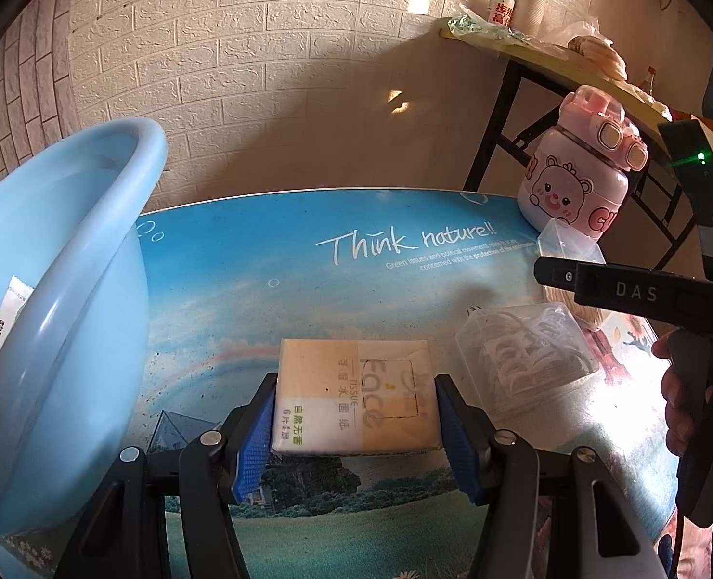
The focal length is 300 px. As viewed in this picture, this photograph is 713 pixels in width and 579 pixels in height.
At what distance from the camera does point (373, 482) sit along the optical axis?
0.101m

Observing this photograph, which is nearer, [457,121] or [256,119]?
[256,119]

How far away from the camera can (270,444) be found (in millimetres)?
91

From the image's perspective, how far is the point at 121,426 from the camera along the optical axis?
0.276 feet

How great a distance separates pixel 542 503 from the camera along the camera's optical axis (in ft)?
0.293

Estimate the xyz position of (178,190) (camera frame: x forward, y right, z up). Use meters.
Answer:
(0.661, -0.477, 0.270)

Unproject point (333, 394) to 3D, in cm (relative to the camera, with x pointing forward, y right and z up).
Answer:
(10.1, -0.8, -3.8)

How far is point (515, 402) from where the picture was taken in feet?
0.378

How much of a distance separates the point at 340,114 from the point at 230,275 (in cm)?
62.8

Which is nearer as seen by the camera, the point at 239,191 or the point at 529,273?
the point at 529,273

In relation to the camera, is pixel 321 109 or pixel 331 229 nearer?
pixel 331 229

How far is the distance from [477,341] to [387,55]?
696 millimetres

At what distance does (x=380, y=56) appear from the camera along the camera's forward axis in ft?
1.733

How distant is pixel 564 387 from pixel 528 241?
157 mm

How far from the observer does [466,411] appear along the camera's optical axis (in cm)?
8.8

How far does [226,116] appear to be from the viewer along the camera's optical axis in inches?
22.03

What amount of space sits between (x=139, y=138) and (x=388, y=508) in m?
0.173

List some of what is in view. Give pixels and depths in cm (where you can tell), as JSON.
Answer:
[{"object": "white packet", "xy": [2, 323]}, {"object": "picture-printed table", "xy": [261, 276], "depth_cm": 16.9}, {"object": "black-legged side table", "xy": [553, 57]}, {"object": "light blue basin", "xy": [70, 314]}, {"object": "cream tissue pack", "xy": [354, 391], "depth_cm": 10.3}]
